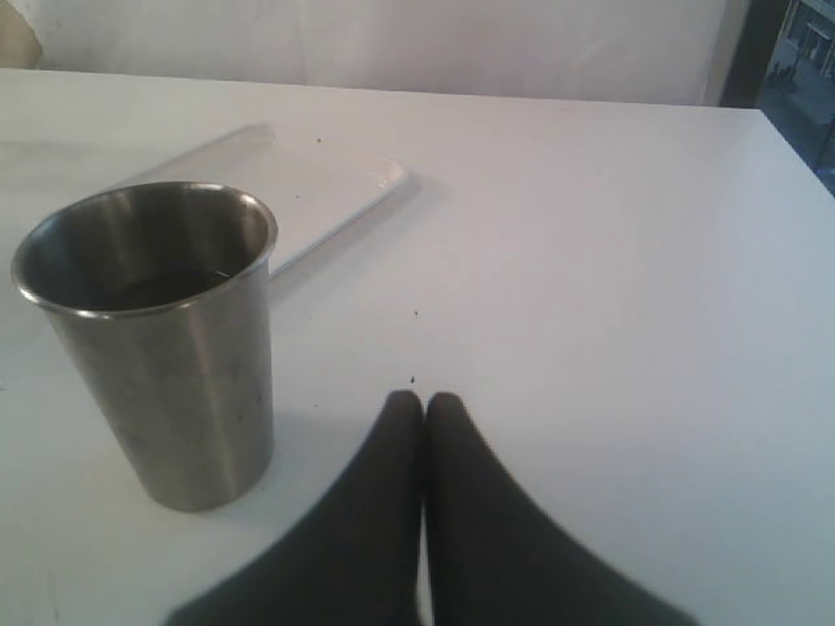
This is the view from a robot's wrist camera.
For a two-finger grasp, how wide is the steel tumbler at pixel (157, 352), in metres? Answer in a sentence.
Edge to edge, the steel tumbler at pixel (157, 352) spans 0.078 m.
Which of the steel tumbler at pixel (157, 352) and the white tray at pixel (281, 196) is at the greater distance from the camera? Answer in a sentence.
Of the steel tumbler at pixel (157, 352) and the white tray at pixel (281, 196), the one farther from the camera is the white tray.
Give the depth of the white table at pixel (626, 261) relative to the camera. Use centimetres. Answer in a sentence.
The estimated depth of the white table at pixel (626, 261) from the camera is 45.5 cm.
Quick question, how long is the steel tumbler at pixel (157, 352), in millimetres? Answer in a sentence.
The longest side of the steel tumbler at pixel (157, 352) is approximately 136 mm.
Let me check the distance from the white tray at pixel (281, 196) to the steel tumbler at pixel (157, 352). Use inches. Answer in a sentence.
A straight line from the white tray at pixel (281, 196) to the steel tumbler at pixel (157, 352) would be 12.9 in long.
